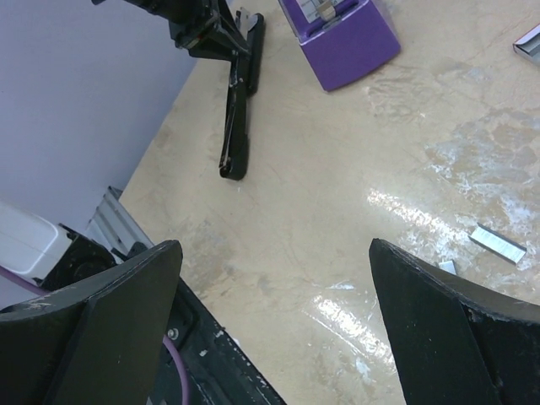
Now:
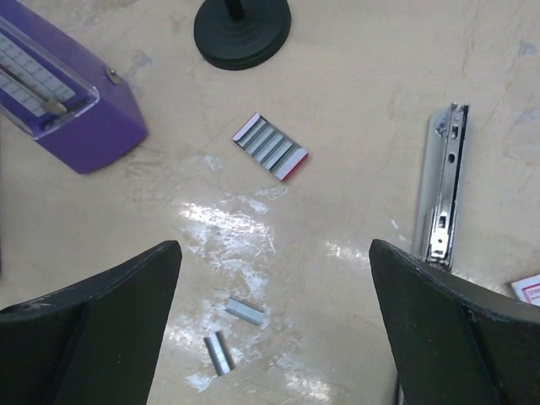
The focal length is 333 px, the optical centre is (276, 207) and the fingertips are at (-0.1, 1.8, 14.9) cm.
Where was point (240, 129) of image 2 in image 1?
[526, 33]
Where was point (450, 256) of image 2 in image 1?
out of view
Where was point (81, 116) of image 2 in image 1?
[346, 19]
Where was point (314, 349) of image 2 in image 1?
out of view
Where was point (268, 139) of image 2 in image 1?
out of view
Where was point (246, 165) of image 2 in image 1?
[528, 76]
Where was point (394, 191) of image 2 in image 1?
out of view
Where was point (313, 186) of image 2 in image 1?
out of view
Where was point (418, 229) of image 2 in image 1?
out of view
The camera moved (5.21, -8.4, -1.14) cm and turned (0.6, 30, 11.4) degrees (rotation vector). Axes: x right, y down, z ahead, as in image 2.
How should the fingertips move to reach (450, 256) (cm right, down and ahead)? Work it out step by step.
Same point in image 1: out of view, so can't triangulate
Estimated depth ≈ 25.8 cm
Right of the camera ≈ 13.6 cm
Down from the camera ≈ 3.9 cm
From the fingertips = (right, down, depth) - fingertips = (13.6, 3.9, 25.8) - (-0.1, 1.8, 14.9) = (13.7, 2.1, 10.9) cm
Between the fingers? no
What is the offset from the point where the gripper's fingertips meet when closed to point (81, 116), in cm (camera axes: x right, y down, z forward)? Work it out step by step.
Same point in image 1: (346, 19)
Lens distortion: small
With the camera's turn undone = (346, 19) rotated by (-0.6, -30, -11.4) degrees = (127, 20)
Shift in y = 20 - 116 = -96 px
Pixels from centre = 20 - 207 = -187 px
Depth = (focal length * move down - pixels from centre * move ahead) / shift = (333 * (-8.4) - (-187) * (-1.14)) / (-96) = (-2797.2 - 213.18) / (-96) = -3010.38 / (-96) = 31.4 cm
Right of the camera ≈ -18.7 cm
Down from the camera ≈ -8.8 cm
From the fingertips = (right, down, depth) - fingertips = (-18.7, -8.8, 31.4) - (-0.1, 1.8, 14.9) = (-18.6, -10.6, 16.5) cm
Between the fingers? no
